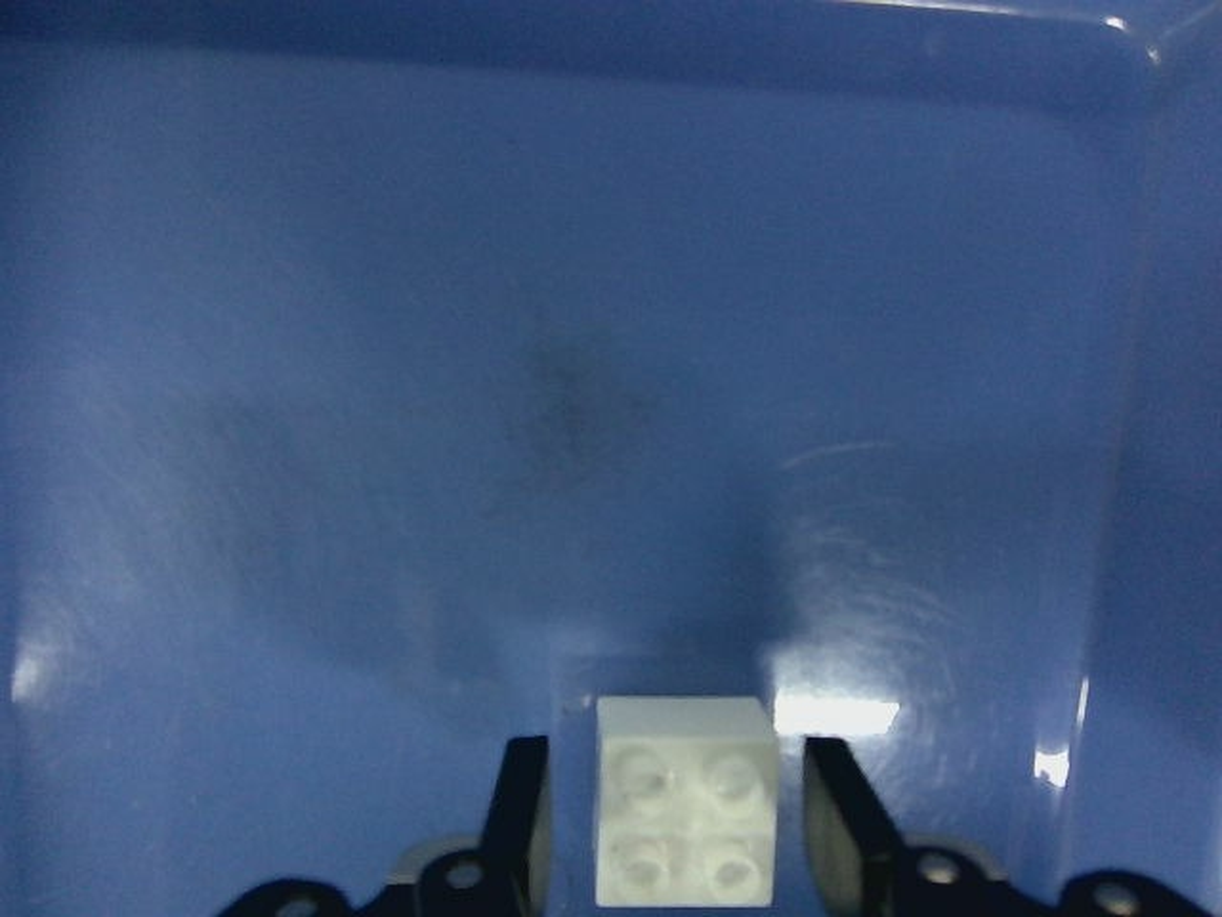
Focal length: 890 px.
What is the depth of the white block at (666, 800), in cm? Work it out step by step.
Actual span ≈ 3.2 cm
Edges: (598, 800), (776, 802)
Span in the image = sqrt((776 - 598)^2 + (802 - 800)^2) = 178 px
Distance from the camera = focal length * actual span / span in the image = 890 * 3.2 / 178 = 16.0 cm
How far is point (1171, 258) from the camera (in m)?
0.16
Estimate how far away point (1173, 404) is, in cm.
16.3
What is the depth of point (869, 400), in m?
0.17
